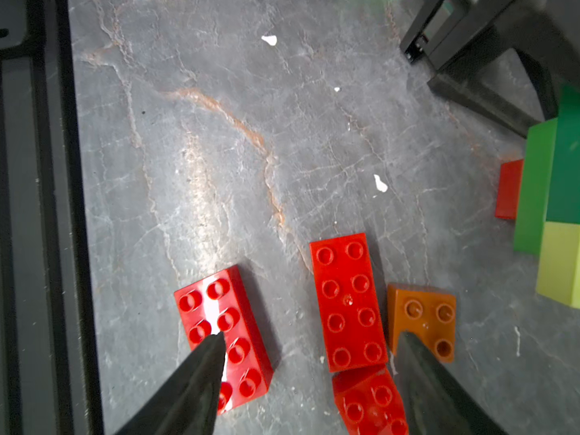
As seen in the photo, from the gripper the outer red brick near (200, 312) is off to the left.
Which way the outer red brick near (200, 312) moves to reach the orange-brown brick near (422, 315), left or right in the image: right.
